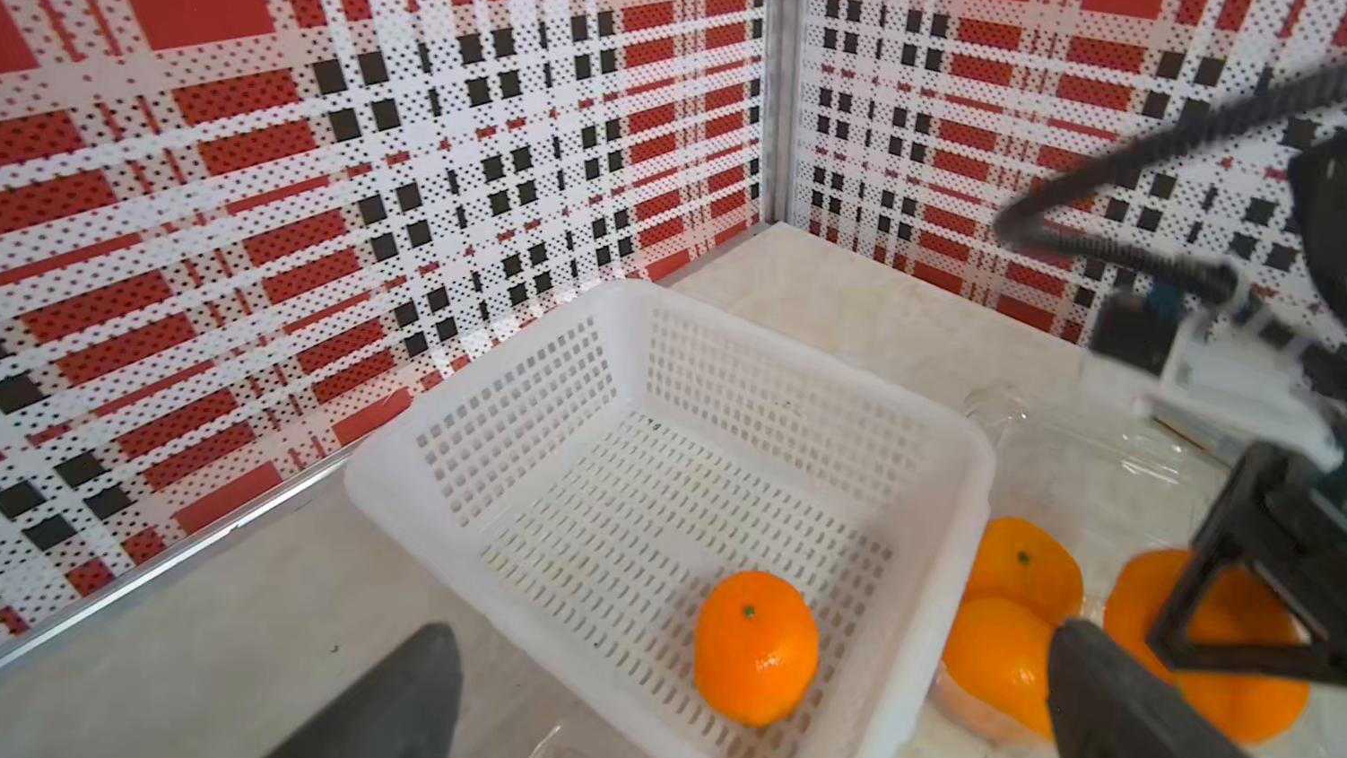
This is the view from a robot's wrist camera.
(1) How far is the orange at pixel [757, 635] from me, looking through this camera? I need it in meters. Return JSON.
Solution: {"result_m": 0.337}
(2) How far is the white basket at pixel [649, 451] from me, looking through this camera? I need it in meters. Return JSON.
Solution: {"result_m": 0.516}
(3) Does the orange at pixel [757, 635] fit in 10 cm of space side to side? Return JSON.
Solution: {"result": true}
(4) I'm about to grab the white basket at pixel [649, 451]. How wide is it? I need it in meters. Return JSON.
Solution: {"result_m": 0.351}
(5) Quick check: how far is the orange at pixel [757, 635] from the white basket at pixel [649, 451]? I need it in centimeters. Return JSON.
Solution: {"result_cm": 20.9}
